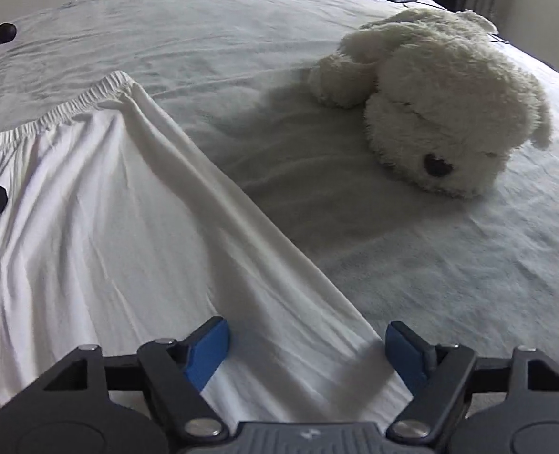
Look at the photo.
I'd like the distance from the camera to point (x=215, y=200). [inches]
around 8.0 in
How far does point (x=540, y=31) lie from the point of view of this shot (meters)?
around 1.452 m
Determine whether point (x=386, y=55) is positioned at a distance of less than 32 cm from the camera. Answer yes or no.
yes
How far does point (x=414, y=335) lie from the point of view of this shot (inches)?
around 4.6 in
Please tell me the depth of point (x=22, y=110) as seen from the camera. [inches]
around 10.9 in
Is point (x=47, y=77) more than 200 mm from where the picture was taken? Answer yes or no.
yes
